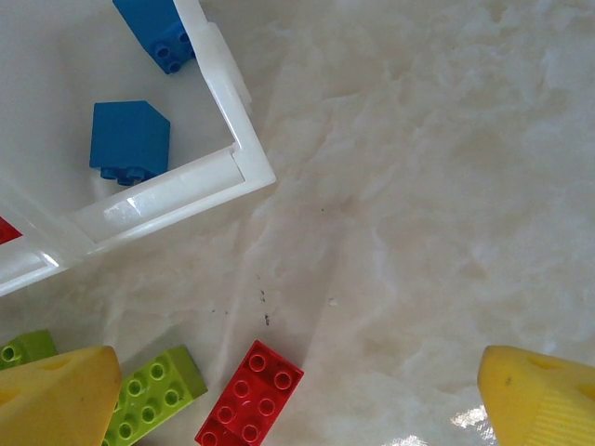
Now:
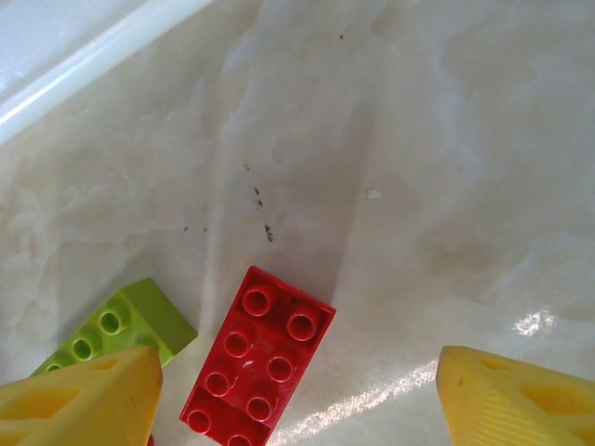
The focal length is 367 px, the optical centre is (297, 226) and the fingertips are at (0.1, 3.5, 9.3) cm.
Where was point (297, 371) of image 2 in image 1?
[277, 409]
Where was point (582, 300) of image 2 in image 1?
[450, 379]
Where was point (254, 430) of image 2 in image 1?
out of view
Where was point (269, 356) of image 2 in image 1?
[260, 398]
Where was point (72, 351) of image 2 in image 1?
[127, 389]
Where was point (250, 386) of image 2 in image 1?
[246, 418]
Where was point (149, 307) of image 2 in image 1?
[182, 362]
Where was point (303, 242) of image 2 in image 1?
[288, 327]
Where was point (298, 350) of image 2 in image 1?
[279, 396]
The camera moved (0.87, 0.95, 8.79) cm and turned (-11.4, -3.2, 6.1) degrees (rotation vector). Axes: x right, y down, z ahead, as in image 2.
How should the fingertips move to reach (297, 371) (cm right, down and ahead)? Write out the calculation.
Same point in image 1: (277, 409)
Lens distortion: small
With the camera's turn undone = (277, 409) rotated by (11.4, 3.2, -6.1) degrees = (313, 325)
Shift in y = 325 − 371 = -46 px
Pixels from centre = 325 − 226 = 99 px
Depth = (focal length × move down − pixels from centre × move ahead) ÷ shift = (367 × 0.95 − 99 × 8.79) ÷ (-46) = (348.65 − 870.21) ÷ (-46) = -521.56 ÷ (-46) = 11.3 cm
Right of the camera = (x − centre x) × depth ÷ focal length = (297 − 297) × 11.3 ÷ 367 = 0.0 cm
Down from the camera = (y − centre y) × depth ÷ focal length = (371 − 226) × 11.3 ÷ 367 = 4.5 cm
Offset = (right, down, depth) − fingertips = (0.0, 4.5, 11.3) − (0.1, 3.5, 9.3) = (-0.1, 1.0, 2.0) cm
Between the fingers? maybe
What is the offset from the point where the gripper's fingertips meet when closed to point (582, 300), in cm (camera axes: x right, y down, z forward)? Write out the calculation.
Same point in image 1: (450, 379)
Lens distortion: small
With the camera's turn undone = (450, 379) rotated by (11.4, 3.2, -6.1) degrees = (477, 284)
Shift in x = 477 − 582 = -105 px
Pixels from centre = 477 − 297 = 180 px
Depth = (focal length × move right − pixels from centre × move ahead) ÷ shift = (367 × 0.87 − 180 × 8.79) ÷ (-105) = (319.29 − 1582.2) ÷ (-105) = -1262.91 ÷ (-105) = 12.0 cm
Right of the camera ≈ 9.5 cm
Down from the camera ≈ 2.4 cm
Offset = (right, down, depth) − fingertips = (9.5, 2.4, 12.0) − (0.1, 3.5, 9.3) = (9.4, -1.1, 2.7) cm
Between the fingers? no
